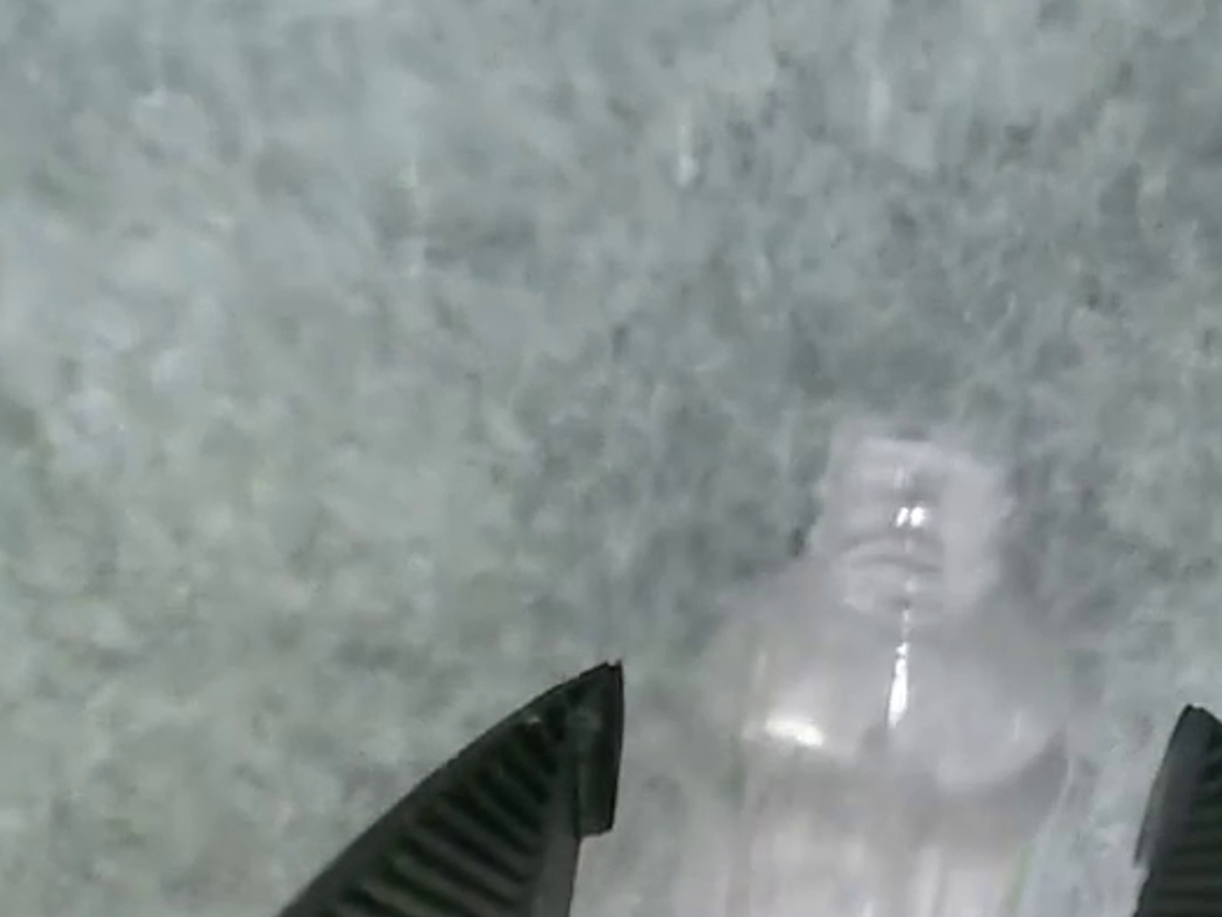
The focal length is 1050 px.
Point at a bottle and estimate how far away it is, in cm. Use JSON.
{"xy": [883, 697], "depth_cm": 13.8}
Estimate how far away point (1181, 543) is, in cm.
13.2
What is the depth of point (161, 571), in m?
0.126
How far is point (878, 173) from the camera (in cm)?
11.4
